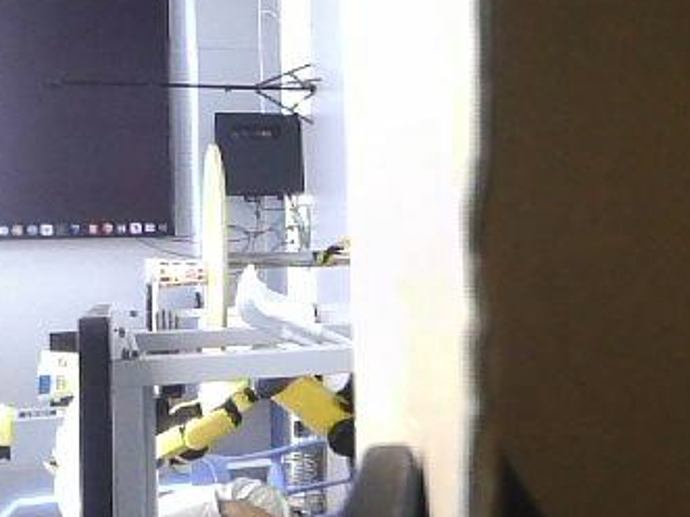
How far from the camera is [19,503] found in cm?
526.2

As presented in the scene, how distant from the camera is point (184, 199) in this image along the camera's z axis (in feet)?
17.555

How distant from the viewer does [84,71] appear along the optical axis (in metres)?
5.203

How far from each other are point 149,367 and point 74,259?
142.62 inches

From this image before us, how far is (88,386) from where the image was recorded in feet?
5.663

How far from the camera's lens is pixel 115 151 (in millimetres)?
5251

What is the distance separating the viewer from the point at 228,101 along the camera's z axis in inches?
213.81

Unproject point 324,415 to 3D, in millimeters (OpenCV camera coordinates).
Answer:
(-67, 520, 3418)

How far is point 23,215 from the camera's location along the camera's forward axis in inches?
202.80

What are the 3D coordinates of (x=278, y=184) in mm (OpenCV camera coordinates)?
(-353, -396, 5539)

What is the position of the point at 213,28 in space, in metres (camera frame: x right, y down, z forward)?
(-0.671, -1.190, 5.390)

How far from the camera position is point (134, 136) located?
207.58 inches

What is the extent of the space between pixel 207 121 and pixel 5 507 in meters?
2.153

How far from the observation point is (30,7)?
5136mm
